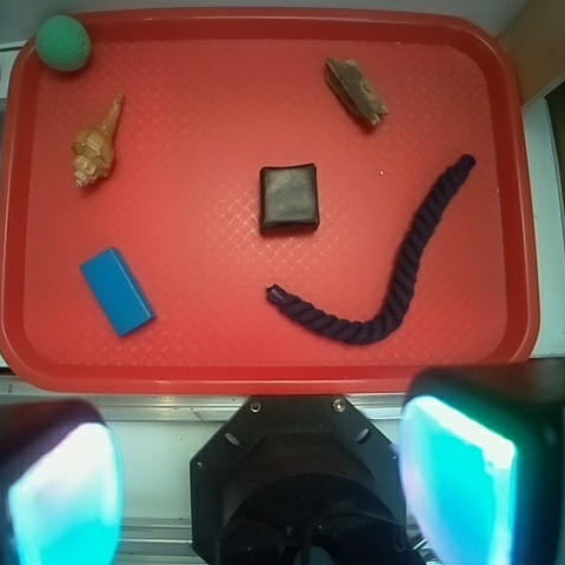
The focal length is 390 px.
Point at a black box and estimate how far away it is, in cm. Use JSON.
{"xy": [290, 197], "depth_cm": 29.2}
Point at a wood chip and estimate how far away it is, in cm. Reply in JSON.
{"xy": [356, 91], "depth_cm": 30.2}
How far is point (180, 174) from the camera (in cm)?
30.8
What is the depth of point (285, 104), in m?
0.314
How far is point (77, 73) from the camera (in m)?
0.317
